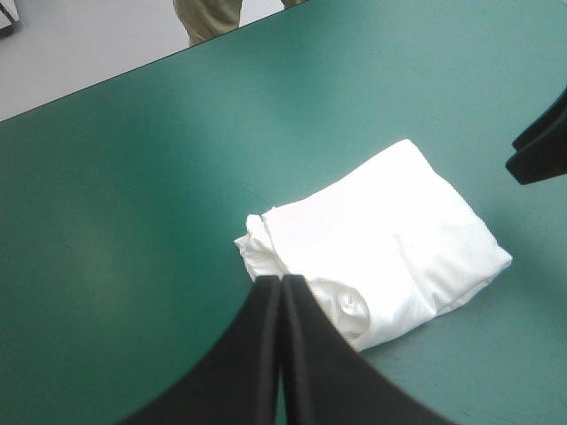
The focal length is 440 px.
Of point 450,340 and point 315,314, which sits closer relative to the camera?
point 315,314

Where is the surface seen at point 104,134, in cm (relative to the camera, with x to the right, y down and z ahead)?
(-22.9, -7.5, 57.8)

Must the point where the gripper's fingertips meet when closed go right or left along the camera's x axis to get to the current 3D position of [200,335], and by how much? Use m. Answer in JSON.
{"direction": "left", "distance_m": 0.081}

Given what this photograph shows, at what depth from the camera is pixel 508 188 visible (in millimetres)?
471

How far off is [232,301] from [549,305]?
0.997 feet

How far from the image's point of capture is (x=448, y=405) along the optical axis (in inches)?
15.28

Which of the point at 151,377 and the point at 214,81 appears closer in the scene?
the point at 151,377

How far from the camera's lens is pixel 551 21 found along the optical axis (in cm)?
56.4

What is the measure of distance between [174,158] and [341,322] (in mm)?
282

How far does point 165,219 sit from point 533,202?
0.401 meters

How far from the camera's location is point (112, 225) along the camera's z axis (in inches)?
20.30

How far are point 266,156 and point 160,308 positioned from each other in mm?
210

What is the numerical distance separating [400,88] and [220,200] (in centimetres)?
26.4

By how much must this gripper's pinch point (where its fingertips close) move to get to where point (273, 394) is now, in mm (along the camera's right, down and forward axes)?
(-3, 1, -50)

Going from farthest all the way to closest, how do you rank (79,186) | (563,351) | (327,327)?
1. (79,186)
2. (563,351)
3. (327,327)

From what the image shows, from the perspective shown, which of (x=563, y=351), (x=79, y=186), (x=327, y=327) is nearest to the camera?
(x=327, y=327)

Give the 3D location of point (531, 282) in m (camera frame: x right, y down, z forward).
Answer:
(0.242, 0.088, 0.425)

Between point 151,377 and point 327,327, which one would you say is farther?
point 151,377

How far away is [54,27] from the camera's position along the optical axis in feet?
6.188

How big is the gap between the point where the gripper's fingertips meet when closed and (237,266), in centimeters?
35.8

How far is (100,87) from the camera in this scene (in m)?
0.617

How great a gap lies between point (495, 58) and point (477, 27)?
0.057 metres

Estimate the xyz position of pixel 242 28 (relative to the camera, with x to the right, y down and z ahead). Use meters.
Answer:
(-0.054, -0.234, 0.632)

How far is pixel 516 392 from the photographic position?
386mm

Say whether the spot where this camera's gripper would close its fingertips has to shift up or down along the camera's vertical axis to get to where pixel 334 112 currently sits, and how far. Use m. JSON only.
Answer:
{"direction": "up", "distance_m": 0.129}

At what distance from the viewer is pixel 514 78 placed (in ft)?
1.747

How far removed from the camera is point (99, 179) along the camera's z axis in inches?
21.55
